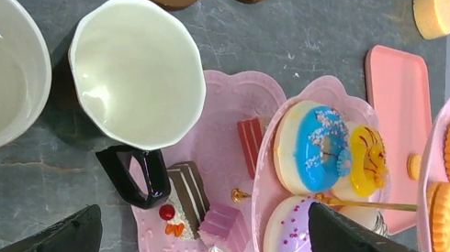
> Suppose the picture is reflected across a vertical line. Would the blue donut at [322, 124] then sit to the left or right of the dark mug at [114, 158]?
Left.
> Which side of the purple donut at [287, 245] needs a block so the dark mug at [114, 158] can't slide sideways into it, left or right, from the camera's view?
Left.
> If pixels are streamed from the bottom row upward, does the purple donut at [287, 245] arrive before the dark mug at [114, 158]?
Yes.
